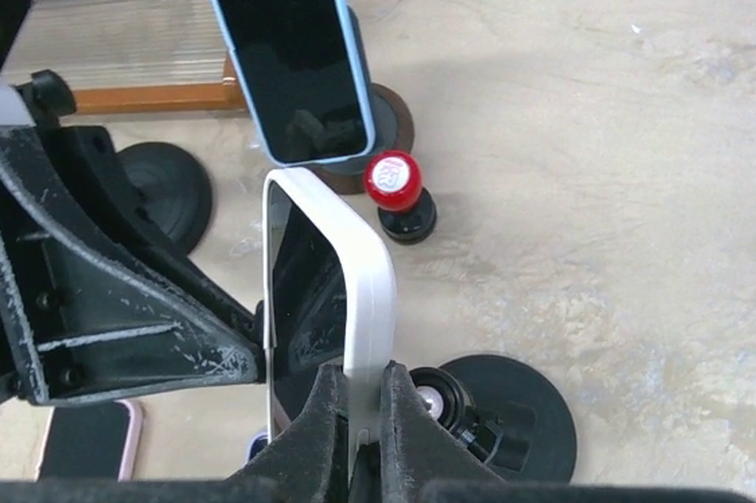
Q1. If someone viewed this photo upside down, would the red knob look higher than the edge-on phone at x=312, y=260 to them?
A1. no

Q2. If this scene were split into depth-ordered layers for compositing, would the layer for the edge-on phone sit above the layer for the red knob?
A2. yes

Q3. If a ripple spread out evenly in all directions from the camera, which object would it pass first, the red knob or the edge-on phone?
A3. the edge-on phone

